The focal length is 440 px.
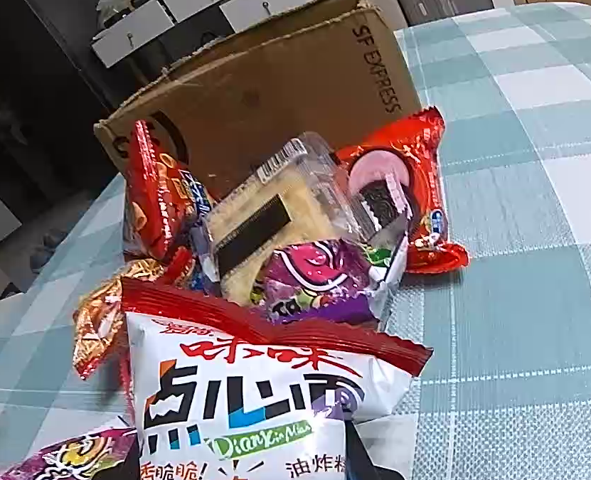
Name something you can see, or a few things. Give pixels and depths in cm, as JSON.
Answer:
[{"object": "white noodle-snack bag", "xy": [241, 461], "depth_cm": 7.5}]

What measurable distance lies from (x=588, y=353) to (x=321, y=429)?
11.2cm

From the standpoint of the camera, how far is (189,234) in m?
0.223

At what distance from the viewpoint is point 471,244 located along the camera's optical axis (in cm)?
19.6

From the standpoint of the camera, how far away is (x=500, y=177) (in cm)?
22.6

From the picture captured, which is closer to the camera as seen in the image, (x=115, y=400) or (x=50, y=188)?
(x=115, y=400)

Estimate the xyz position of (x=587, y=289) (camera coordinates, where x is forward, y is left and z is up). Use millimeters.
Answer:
(149, -119, -14)

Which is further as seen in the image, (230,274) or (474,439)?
(230,274)

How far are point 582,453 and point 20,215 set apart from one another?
134.55 inches

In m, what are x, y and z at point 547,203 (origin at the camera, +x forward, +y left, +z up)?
(0.196, -0.128, 0.024)

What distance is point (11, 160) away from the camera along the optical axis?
2.476 m

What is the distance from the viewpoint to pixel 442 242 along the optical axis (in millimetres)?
180

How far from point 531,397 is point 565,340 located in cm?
2.8

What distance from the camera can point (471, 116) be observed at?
293mm

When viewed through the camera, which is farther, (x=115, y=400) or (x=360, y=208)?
(x=115, y=400)

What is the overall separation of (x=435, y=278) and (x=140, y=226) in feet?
0.508

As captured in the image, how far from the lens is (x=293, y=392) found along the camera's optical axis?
86mm

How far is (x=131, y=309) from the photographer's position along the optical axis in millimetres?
101
